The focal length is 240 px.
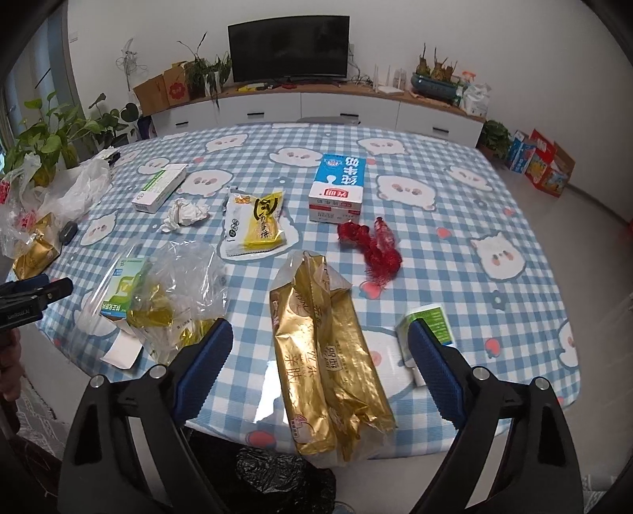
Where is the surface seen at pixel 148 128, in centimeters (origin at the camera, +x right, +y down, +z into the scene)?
(-133.1, -99.0, 131.5)

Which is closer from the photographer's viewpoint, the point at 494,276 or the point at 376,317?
the point at 376,317

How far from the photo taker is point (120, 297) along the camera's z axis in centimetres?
18.5

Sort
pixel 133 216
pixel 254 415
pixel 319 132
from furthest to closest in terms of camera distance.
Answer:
pixel 319 132 > pixel 133 216 > pixel 254 415

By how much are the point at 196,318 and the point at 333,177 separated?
236 millimetres

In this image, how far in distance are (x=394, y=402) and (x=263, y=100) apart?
60.59 inches

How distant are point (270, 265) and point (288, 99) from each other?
1325 mm

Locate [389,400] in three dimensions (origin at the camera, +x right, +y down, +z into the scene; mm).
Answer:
(59, 127, 185)

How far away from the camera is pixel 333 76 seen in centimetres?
119.6

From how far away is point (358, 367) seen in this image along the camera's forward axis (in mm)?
192

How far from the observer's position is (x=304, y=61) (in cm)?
111.3

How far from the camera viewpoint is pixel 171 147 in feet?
1.597

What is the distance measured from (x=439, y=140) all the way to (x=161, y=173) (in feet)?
2.065

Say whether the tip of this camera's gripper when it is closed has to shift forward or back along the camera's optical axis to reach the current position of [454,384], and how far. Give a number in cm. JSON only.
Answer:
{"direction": "back", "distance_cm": 6.3}

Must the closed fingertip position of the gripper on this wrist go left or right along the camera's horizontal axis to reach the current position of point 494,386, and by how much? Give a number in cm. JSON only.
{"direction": "right", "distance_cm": 5.7}

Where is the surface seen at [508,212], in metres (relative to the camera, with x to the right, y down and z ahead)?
(0.347, -0.084, 0.353)

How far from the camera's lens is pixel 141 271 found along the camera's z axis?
0.670 feet

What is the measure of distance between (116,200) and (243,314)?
41.0cm

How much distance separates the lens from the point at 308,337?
20.6cm

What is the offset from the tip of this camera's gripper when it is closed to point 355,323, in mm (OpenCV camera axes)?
(30, 25, 93)

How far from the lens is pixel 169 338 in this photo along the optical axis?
0.172m

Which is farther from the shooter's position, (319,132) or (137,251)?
(319,132)

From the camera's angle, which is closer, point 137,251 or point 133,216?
point 137,251

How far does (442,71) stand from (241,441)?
5.693 ft

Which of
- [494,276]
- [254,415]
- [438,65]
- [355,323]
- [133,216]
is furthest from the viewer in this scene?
[438,65]

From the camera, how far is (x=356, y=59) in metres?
1.132

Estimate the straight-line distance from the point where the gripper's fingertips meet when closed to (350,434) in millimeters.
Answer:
85
